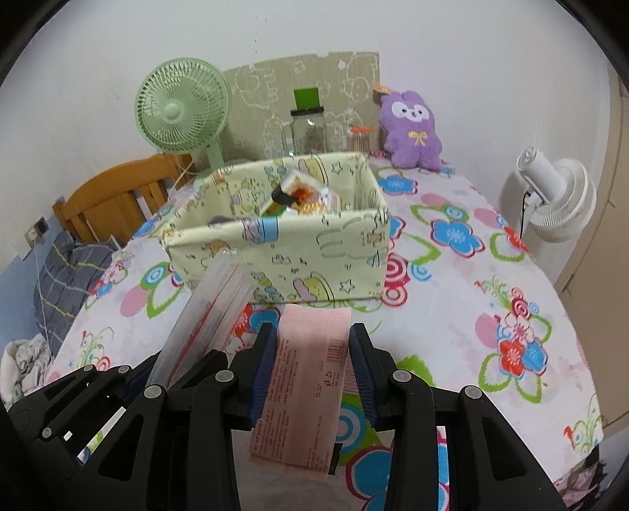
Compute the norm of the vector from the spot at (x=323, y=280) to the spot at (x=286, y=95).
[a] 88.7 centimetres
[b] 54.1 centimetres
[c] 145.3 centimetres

[b]

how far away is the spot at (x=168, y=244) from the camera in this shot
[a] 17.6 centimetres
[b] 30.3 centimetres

[a]

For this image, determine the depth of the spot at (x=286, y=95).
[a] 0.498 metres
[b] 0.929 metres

[a]

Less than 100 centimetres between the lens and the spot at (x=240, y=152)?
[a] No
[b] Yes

[b]

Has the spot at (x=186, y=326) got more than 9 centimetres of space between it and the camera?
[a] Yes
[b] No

[a]

